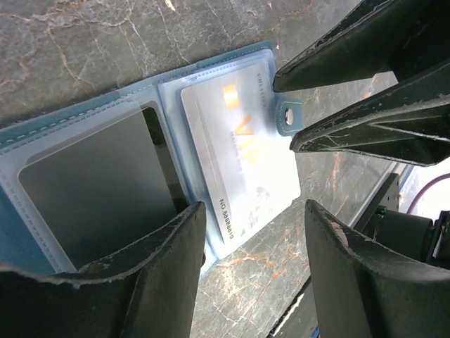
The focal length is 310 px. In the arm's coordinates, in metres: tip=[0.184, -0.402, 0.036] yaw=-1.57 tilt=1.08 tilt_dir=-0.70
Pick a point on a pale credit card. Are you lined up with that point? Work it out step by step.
Pale credit card: pixel (245, 155)
Where the gripper would land if lowered vertically: (232, 203)
Offset right in the picture ≈ 0.008 m
Offset up in the picture ≈ 0.025 m
Picture right, in the arm's axes = (cos(yaw), sin(yaw)) = (cos(-1.57), sin(-1.57)) = (0.001, -1.000)
Picture up, in the arm's axes = (-sin(yaw), cos(yaw)) = (1.000, 0.001)
Move = offset right × picture right + offset up × picture up = 0.008 × (0.001, -1.000) + 0.025 × (1.000, 0.001) = (0.025, -0.008) m
Goal = tip + move = (0.184, -0.402) + (0.025, -0.008) = (0.209, -0.410) m
Distance to move = √(0.025² + (-0.008)²) = 0.026 m
Lined up (within 0.02 m)? 0.026 ≥ 0.02, so no
